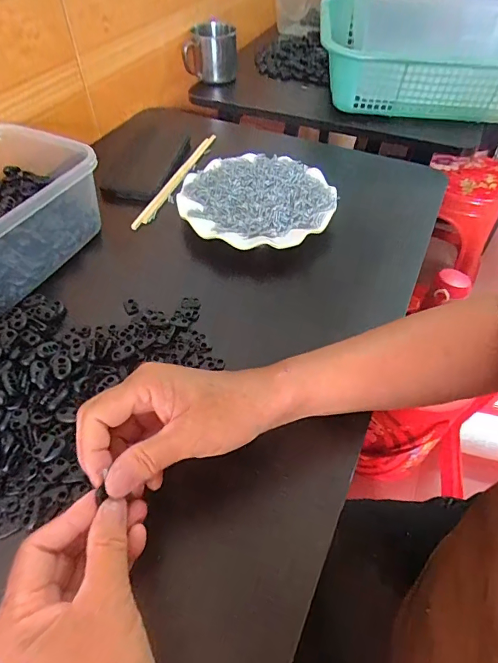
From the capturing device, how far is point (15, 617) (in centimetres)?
20.4

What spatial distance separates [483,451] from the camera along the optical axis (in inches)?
43.70

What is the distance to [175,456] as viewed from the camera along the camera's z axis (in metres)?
0.26

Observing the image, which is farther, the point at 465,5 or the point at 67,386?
the point at 465,5

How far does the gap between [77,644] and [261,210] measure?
17.06 inches

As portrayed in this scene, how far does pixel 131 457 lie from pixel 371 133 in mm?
641

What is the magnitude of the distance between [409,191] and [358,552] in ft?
1.44

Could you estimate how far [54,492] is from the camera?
0.996ft

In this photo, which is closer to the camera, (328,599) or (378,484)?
(328,599)

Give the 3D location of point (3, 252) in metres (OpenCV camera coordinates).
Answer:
(-0.246, -0.079, 0.431)

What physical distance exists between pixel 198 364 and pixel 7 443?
15.8 cm

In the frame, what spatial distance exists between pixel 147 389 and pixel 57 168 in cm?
37.7

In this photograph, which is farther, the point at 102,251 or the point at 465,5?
the point at 465,5

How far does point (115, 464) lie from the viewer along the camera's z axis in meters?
0.25

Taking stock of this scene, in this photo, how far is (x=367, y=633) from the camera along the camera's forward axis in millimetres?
390

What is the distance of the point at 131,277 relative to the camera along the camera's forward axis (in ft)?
1.52

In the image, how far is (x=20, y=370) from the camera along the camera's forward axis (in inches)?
14.03

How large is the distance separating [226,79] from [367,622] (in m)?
0.85

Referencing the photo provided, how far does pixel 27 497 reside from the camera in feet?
1.00

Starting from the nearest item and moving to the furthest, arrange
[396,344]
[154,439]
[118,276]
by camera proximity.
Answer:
[154,439]
[396,344]
[118,276]

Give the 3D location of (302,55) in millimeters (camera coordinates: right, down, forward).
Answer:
(108, -558, 868)

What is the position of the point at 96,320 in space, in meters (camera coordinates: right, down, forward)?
(-0.149, -0.011, 0.422)

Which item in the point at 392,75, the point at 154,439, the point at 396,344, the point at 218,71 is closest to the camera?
the point at 154,439
